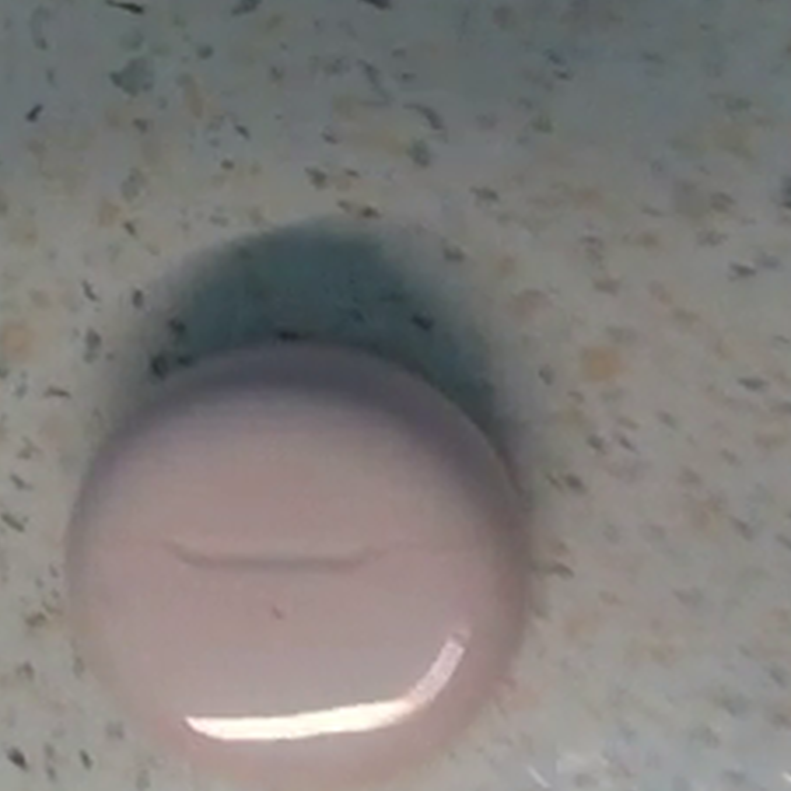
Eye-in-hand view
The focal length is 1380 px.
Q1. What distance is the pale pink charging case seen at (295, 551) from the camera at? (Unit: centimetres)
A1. It's roughly 13.6 centimetres from the lens.

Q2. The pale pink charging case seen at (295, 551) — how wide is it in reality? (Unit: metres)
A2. Close to 0.046 metres.

